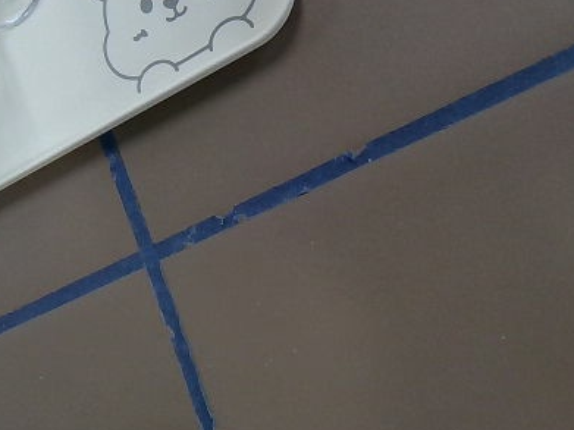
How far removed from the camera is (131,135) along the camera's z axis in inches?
15.44

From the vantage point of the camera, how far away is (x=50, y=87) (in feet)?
1.351

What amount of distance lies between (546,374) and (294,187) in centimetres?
15.1

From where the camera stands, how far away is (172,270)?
1.252ft

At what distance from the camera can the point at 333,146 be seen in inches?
13.67

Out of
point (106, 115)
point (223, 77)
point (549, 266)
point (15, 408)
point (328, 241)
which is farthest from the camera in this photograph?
point (15, 408)

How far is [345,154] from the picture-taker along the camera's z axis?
34.5 centimetres

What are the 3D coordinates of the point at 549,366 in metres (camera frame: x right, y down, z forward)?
(0.119, 0.069, 0.309)

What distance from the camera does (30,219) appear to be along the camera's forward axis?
0.419 m

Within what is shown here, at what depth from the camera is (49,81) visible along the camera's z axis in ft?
1.353

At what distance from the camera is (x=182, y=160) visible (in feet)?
1.246

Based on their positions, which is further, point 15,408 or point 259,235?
point 15,408

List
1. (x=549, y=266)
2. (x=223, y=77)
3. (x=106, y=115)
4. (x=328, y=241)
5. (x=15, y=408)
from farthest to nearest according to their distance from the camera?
(x=15, y=408) → (x=106, y=115) → (x=223, y=77) → (x=328, y=241) → (x=549, y=266)

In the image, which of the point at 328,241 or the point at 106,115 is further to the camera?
the point at 106,115

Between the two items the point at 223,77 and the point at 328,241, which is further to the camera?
the point at 223,77

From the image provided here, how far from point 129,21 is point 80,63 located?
0.041 meters

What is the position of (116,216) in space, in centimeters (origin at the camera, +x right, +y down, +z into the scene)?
(-9.9, 0.1, 39.6)

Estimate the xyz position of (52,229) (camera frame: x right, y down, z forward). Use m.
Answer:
(-0.143, 0.009, 0.413)

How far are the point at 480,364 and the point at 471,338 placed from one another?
13 mm

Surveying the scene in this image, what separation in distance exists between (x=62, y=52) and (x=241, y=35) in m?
0.121

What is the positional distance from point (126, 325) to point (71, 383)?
0.054 m

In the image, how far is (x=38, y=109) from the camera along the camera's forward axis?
41.5 cm

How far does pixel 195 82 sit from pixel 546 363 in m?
0.230
